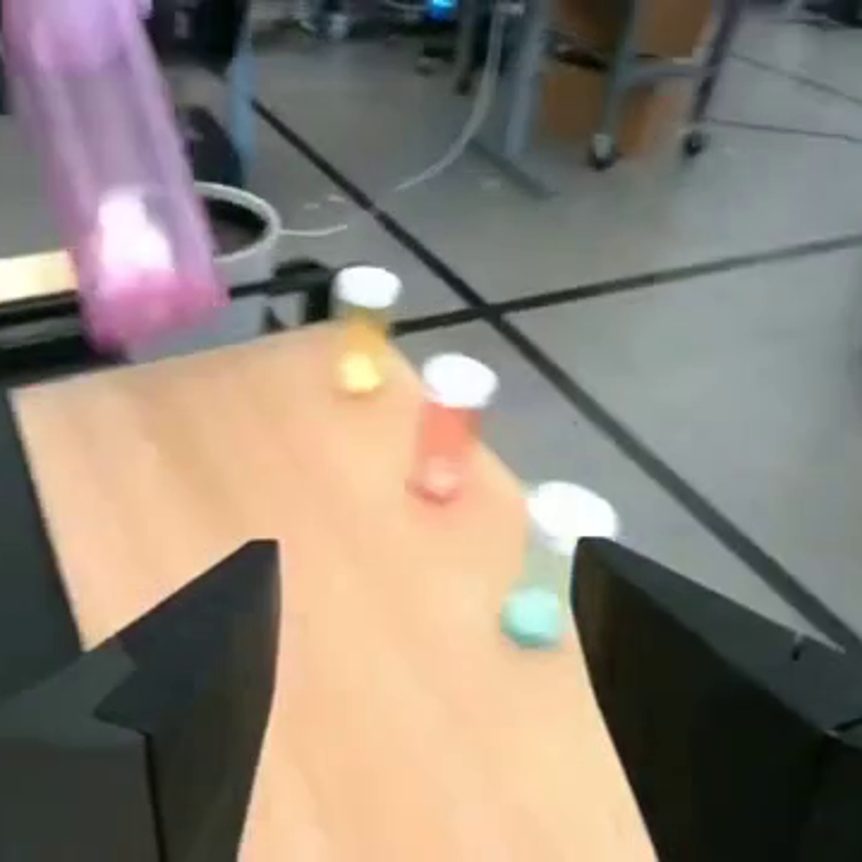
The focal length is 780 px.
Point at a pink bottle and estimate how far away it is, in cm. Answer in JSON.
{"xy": [85, 73], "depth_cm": 12.1}
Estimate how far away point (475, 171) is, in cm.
327.7
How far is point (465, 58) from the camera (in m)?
3.989
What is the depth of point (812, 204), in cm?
326.5
